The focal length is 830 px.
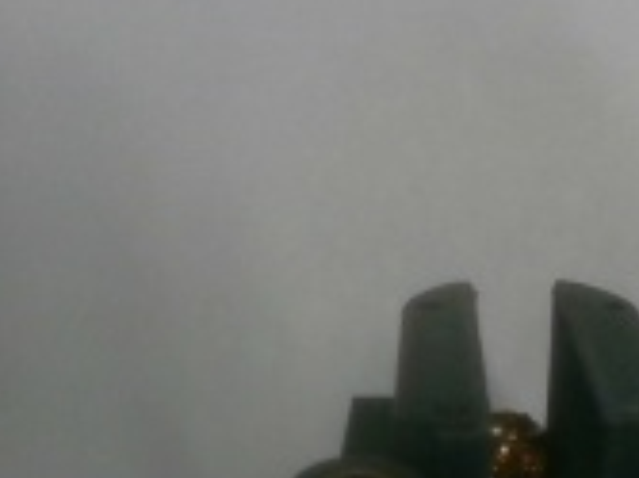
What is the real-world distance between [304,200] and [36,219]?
0.050 m

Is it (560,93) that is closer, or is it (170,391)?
(170,391)

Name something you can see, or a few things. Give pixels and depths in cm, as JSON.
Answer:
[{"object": "white table cover", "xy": [13, 128], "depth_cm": 18.0}]

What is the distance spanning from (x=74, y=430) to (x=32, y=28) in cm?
10.6

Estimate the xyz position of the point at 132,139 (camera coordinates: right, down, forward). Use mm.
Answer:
(-36, -19, 173)

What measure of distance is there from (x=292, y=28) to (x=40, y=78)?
55mm

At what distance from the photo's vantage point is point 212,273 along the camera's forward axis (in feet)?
0.489

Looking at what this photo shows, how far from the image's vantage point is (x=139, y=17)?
198 mm

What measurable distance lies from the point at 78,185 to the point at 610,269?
0.330 feet

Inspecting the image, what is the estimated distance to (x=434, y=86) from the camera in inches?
6.73

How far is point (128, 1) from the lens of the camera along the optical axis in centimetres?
20.3

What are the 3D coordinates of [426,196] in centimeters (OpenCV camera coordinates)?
(2.0, -0.8, 15.3)

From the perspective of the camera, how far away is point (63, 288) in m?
0.152

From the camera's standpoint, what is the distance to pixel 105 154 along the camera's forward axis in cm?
17.2

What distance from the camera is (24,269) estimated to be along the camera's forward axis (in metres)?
0.156

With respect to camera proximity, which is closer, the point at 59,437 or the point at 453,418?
the point at 453,418

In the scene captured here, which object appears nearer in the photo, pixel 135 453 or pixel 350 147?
pixel 135 453

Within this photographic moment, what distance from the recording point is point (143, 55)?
0.190 meters
